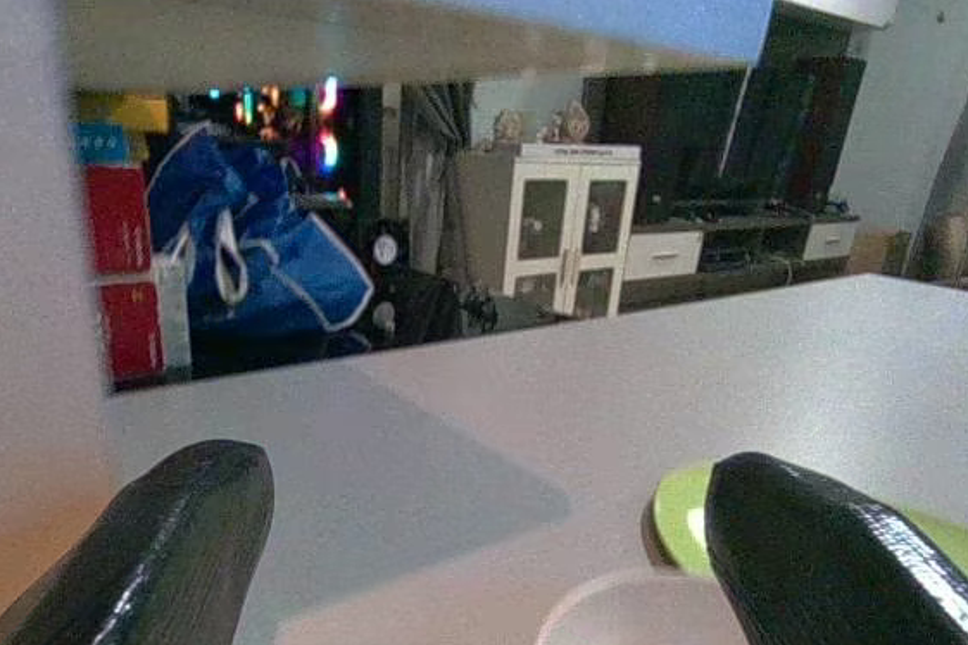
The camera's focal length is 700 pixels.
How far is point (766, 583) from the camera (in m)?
0.086
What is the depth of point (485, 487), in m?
0.548
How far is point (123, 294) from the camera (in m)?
0.713
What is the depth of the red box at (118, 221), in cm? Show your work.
True size ≈ 10.2 cm
Edge pixels: (114, 165), (123, 272)
Size in pixels = √((123 - 114)² + (272 - 165)²) = 107 px
Distance = focal length × true size / size in pixels = 700 × 10.2 / 107 = 66.7 cm
